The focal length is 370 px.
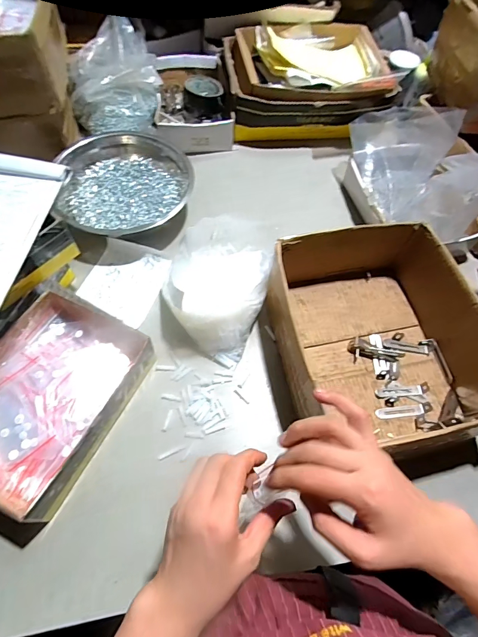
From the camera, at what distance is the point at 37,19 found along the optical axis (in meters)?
0.55

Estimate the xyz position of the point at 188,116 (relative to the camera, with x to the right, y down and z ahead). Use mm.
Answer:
(-111, -443, 810)

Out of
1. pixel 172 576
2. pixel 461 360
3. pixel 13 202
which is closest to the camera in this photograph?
pixel 172 576

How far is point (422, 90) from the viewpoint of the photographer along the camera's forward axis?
80.0 cm

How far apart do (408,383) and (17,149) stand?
803 millimetres

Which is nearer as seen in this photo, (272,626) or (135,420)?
(272,626)

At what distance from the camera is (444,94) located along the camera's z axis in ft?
2.28

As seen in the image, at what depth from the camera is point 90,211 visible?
66.3cm

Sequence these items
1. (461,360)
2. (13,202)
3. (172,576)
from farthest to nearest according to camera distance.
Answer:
(461,360) → (13,202) → (172,576)

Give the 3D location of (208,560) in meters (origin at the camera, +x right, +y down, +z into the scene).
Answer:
(-0.024, 0.190, 0.290)

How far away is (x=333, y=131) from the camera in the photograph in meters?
0.78

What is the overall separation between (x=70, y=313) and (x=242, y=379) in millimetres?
276

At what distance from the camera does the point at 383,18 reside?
83.3 cm

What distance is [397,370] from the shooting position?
57.8 cm

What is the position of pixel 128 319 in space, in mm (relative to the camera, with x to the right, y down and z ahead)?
(-184, 2, 615)

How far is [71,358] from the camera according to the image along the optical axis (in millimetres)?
522

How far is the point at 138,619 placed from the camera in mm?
294

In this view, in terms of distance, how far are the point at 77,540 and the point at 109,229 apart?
46.5 cm

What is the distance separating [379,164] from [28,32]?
24.27 inches

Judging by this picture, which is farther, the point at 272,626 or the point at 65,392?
the point at 65,392

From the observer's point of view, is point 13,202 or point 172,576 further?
point 13,202

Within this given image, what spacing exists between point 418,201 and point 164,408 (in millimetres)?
552

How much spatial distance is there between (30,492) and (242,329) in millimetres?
339
